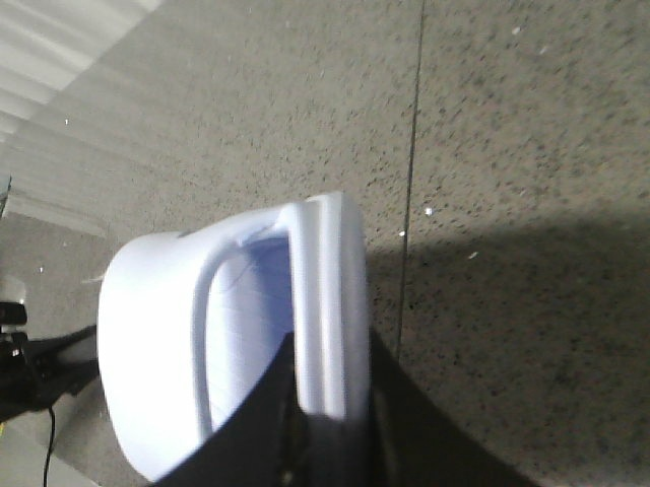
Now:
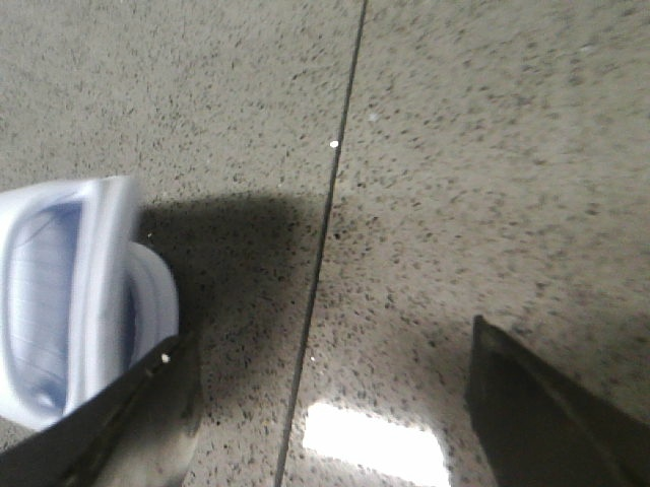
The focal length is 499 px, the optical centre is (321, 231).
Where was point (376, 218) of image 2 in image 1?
[437, 291]
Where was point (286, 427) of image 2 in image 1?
hidden
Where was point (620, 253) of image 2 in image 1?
[630, 311]
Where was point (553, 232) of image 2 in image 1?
[576, 297]
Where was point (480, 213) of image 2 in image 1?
[518, 283]
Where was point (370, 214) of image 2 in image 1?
[432, 288]
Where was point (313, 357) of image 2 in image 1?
hidden
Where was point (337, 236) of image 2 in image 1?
[409, 308]
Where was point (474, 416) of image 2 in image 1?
on the gripper
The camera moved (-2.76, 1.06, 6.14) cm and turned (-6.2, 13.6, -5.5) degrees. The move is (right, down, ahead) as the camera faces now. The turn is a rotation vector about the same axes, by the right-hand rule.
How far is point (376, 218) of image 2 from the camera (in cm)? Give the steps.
Same point in image 1: (437, 291)
Lens distortion: small
Corrected for the turn = (437, 291) rotated by (6.2, -13.6, 5.5) degrees = (313, 241)
Shift in x = 313 − 376 = -63 px
Pixels from centre = 313 − 321 = -8 px
Depth = (focal length × move right − pixels from centre × move ahead) ÷ shift = (499 × (-2.76) − (-8) × 6.14) ÷ (-63) = (-1377.24 − (-49.12)) ÷ (-63) = -1328.12 ÷ (-63) = 21.1 cm
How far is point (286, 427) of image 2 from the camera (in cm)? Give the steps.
Same point in image 1: hidden, so can't triangulate
Estimated depth ≈ 20.4 cm
